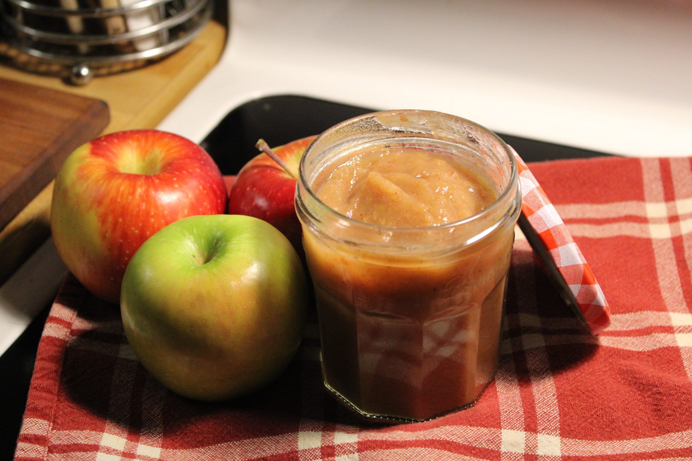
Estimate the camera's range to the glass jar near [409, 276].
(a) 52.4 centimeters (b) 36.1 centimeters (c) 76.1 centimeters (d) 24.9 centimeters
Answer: b
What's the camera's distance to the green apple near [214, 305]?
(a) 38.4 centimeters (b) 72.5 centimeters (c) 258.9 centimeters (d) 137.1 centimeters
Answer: a
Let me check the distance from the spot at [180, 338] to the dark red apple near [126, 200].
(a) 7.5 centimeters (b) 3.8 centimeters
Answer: a
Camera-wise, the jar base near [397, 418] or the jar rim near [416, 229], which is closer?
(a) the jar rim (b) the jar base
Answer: a
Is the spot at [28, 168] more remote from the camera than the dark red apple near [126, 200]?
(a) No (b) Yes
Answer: b
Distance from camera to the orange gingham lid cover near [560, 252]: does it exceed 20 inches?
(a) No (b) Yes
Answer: a
